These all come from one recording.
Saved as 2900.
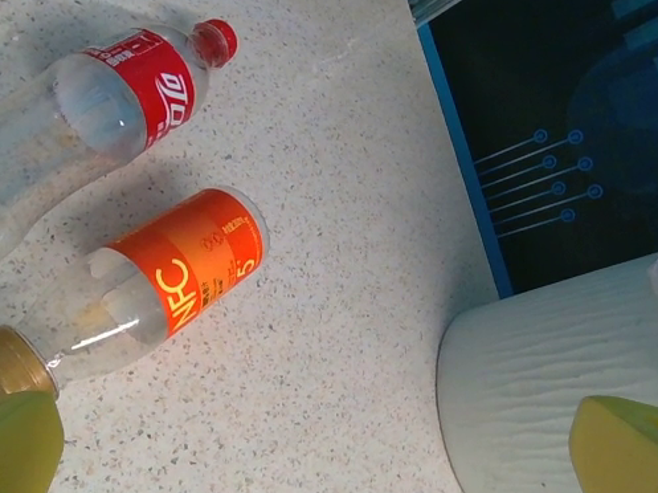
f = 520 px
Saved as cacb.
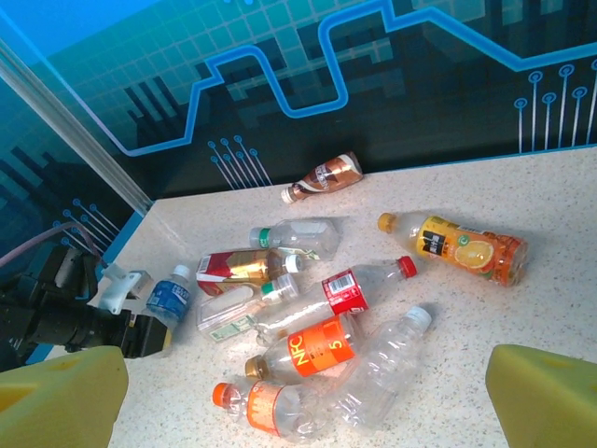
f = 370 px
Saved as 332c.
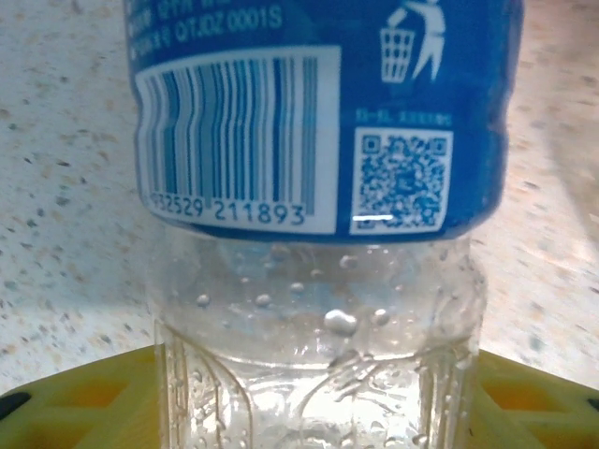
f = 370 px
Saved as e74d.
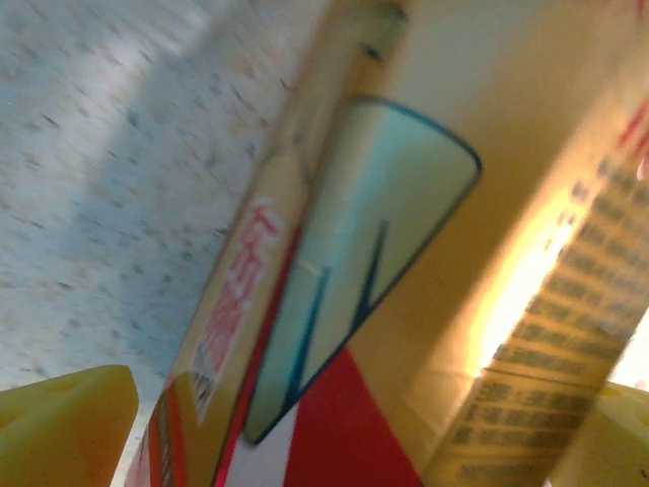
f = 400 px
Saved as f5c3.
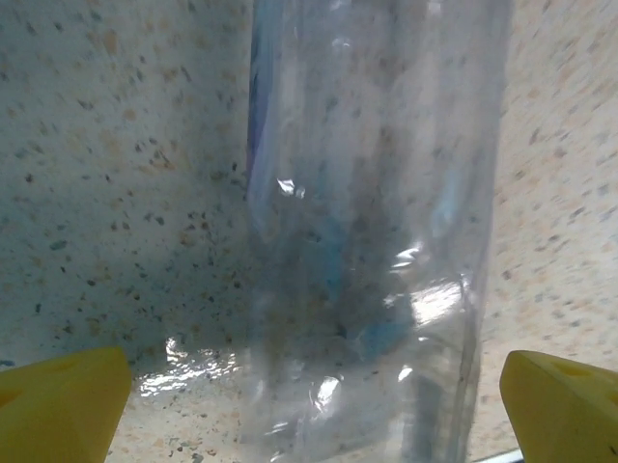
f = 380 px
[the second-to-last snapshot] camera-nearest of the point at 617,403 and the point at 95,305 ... point at 617,403
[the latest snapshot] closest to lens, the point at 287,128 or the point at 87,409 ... point at 87,409
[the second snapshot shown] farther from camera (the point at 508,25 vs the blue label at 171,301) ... blue label at 171,301
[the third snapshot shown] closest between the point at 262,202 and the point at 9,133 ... point at 262,202
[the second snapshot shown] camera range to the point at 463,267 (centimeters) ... 47.4
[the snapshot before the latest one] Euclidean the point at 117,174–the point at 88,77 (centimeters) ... 2.7
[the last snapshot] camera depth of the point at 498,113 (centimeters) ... 12.2
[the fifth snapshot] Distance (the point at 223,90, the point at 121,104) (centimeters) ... 2.9
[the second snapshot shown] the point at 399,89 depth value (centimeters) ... 59.7
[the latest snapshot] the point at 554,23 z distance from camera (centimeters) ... 12.1
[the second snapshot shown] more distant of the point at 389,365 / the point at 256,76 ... point at 256,76
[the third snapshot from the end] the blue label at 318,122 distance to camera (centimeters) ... 6.3
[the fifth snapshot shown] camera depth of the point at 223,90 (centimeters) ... 10.9
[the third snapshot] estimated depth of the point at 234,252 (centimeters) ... 6.9
